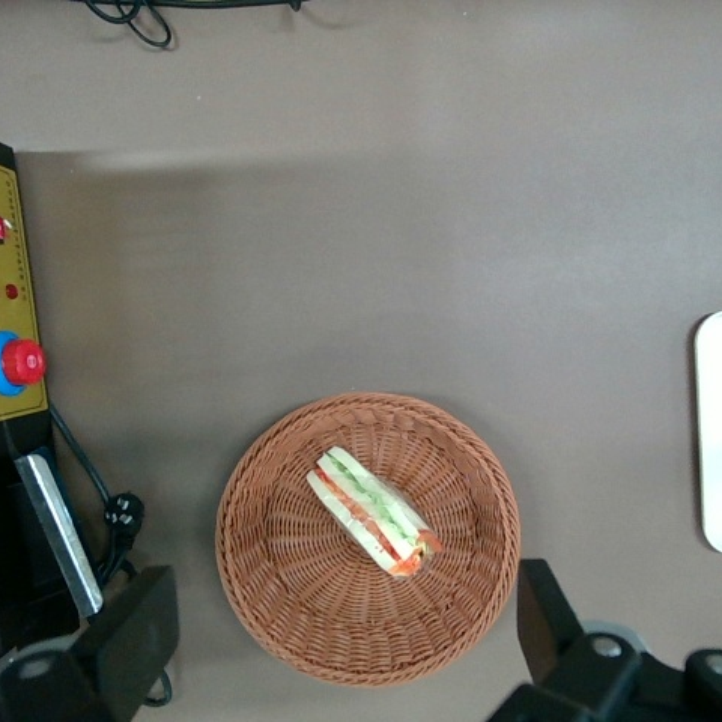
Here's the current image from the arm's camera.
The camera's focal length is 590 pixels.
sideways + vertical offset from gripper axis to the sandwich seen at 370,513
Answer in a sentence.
The alignment correction needed for the sandwich seen at 370,513 in the tool frame is 1.6 in left and 5.3 in down.
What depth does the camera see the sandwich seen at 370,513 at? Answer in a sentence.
From the lens, the sandwich seen at 370,513 is about 20.5 in away.
